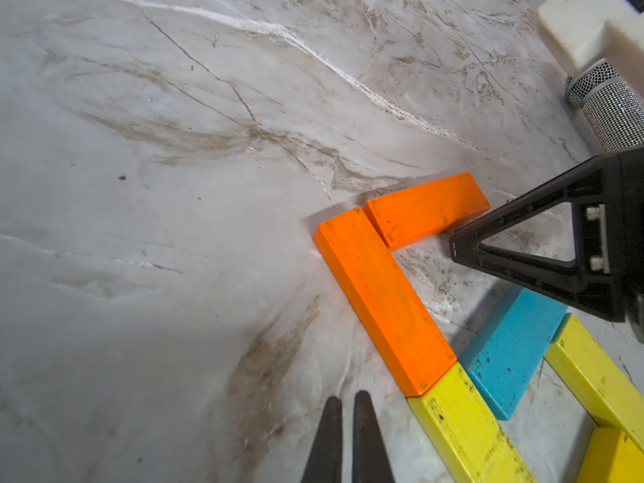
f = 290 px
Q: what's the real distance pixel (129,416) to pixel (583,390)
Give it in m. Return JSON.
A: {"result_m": 0.230}
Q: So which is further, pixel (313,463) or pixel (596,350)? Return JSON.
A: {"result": "pixel (596,350)"}
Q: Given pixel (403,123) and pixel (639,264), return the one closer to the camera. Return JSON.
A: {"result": "pixel (639,264)"}
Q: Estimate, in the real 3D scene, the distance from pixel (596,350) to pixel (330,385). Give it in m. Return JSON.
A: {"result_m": 0.167}
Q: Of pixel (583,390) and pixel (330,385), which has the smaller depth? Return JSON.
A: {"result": "pixel (330,385)"}
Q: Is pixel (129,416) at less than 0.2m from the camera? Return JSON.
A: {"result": true}
